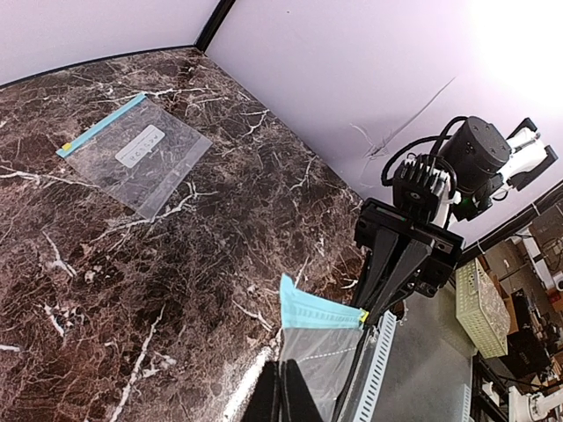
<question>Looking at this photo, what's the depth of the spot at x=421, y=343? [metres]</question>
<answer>0.581</answer>
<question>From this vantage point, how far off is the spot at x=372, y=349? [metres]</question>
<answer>0.488</answer>
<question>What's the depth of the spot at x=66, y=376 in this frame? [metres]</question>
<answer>0.227</answer>
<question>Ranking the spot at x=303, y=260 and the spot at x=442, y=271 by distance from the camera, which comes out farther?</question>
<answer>spot at x=303, y=260</answer>
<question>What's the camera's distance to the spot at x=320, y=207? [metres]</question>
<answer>0.643</answer>
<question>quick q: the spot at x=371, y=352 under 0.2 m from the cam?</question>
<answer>nope</answer>
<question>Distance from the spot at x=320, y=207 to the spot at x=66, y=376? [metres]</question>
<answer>0.551</answer>
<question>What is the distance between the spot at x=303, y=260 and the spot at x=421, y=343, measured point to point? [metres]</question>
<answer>0.355</answer>
